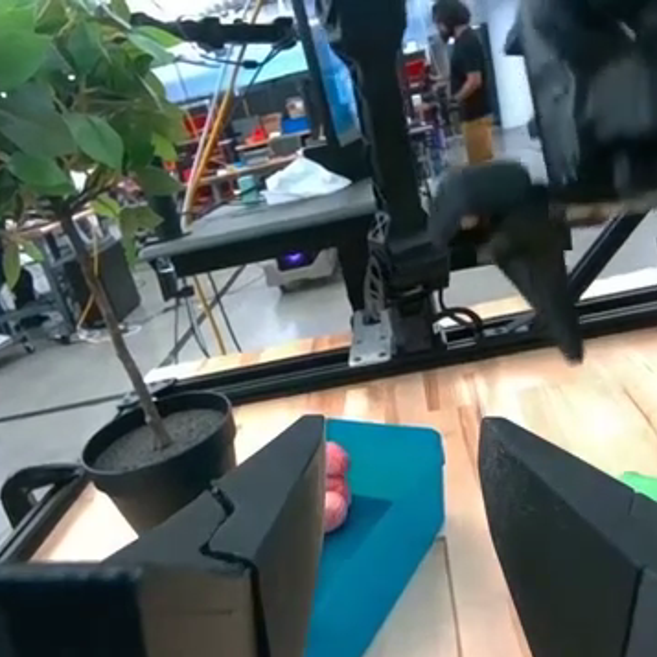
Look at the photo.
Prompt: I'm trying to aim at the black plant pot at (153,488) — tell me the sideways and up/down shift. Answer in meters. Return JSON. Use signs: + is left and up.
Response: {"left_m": 0.169, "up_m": -0.224}

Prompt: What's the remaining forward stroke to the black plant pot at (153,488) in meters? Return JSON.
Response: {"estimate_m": 0.313}

